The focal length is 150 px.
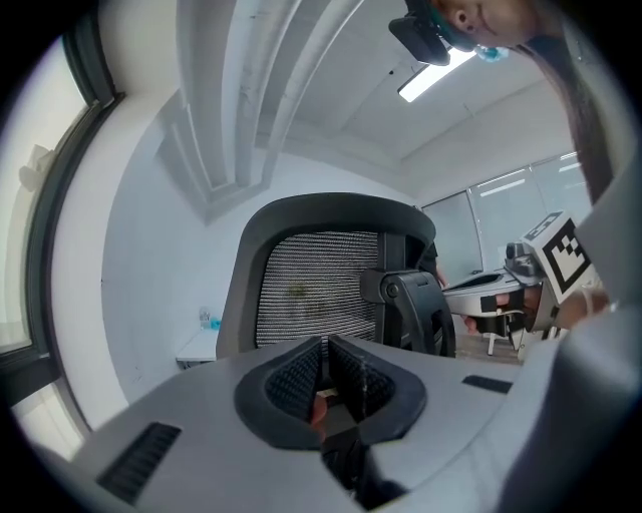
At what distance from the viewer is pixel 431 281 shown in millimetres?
131

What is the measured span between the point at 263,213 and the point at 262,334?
114 mm

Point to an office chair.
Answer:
(318, 301)

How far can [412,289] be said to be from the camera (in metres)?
0.117

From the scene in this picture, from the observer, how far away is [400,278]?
12.1 cm

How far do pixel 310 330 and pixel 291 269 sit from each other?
0.065 metres

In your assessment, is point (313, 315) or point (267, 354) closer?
point (267, 354)

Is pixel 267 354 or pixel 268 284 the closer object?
pixel 267 354

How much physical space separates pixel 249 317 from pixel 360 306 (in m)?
0.114

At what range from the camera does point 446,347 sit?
113 millimetres

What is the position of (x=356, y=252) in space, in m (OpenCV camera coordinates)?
(0.036, -0.004, 0.154)

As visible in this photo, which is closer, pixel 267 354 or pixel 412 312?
pixel 267 354

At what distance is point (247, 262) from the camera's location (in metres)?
0.131

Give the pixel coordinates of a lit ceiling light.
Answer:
(435, 74)

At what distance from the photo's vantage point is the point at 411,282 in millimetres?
122

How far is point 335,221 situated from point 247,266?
8.9 cm

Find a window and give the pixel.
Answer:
[40,200]

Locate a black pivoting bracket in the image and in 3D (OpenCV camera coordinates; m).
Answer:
(406,307), at (0.070, 0.042, 0.113)

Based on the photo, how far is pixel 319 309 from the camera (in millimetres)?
147

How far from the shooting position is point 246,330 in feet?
0.413

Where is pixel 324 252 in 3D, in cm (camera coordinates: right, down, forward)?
(0.2, -0.4, 14.7)
